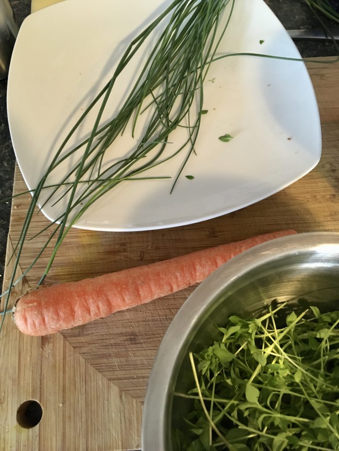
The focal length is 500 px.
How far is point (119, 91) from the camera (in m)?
0.418
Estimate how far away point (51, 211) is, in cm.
37.0
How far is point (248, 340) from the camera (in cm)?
28.7
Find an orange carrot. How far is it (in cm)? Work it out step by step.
Pixel: (122, 288)
Opposite edges: (16, 322), (296, 232)
Size in the image = sqrt((296 - 16)^2 + (322 - 232)^2) = 294 px
Physical size ≈ 22.0 cm
Distance = focal length * physical size / size in the image = 500 * 22.0 / 294 = 37.4 cm
